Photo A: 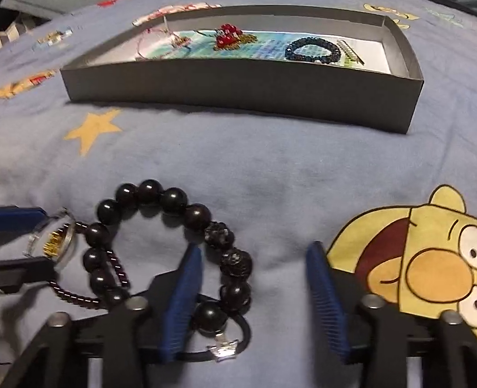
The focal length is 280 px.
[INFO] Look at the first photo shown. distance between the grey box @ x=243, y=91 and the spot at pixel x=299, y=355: 14.3 cm
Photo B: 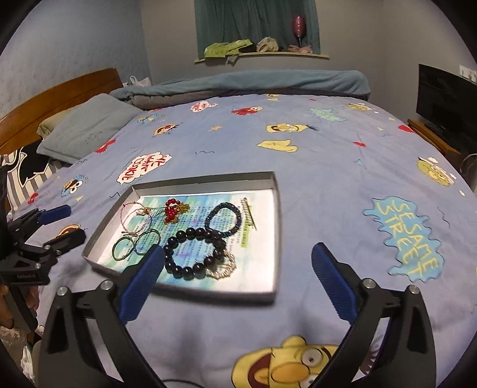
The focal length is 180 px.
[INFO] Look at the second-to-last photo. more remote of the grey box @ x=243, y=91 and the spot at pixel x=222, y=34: The spot at pixel x=222, y=34
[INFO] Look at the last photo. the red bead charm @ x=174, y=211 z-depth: 29.2 cm
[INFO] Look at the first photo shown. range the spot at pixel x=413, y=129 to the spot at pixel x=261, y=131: 9.1 cm
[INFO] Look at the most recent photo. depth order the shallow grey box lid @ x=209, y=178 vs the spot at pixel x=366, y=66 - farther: The spot at pixel x=366, y=66
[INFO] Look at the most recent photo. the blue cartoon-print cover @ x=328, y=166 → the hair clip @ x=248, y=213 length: 19.6 cm
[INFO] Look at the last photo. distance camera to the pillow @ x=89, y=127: 70.8 cm
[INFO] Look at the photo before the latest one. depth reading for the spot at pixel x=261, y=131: 14.9 cm
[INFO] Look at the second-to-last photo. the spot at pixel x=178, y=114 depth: 17.3 cm
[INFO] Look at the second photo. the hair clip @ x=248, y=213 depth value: 26.9 cm
